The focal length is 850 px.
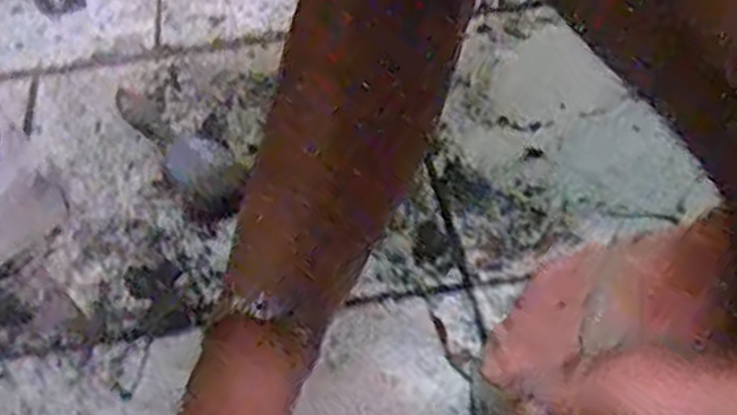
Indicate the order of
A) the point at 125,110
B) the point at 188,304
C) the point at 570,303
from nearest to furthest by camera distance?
the point at 570,303 < the point at 188,304 < the point at 125,110

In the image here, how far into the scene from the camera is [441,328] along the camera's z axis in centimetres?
52.4

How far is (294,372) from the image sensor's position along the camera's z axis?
0.371 metres

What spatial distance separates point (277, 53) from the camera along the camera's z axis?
0.750 m

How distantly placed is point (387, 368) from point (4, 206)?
273 millimetres

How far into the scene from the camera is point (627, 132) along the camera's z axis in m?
0.637

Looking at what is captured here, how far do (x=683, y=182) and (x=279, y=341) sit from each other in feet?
1.147

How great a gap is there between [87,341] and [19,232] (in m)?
0.101

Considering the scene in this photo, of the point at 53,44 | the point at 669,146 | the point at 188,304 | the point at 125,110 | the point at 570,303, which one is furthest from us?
the point at 53,44

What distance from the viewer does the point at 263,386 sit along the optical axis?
365mm

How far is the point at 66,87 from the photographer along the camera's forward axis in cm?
72.4

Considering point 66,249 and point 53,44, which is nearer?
point 66,249

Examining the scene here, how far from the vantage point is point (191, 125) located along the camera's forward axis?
26.66 inches

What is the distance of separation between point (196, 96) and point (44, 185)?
6.78 inches

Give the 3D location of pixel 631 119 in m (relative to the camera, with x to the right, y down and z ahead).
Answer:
(0.197, -0.066, 0.645)

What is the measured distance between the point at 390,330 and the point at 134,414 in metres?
0.158

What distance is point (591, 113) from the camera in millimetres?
656

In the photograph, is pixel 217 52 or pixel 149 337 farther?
pixel 217 52

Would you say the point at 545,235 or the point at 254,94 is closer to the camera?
the point at 545,235

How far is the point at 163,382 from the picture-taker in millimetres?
502

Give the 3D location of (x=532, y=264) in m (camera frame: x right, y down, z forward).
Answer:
(0.107, 0.037, 0.561)

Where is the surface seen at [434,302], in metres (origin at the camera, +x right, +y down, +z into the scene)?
(0.042, 0.060, 0.541)

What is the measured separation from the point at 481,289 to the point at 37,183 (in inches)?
11.89
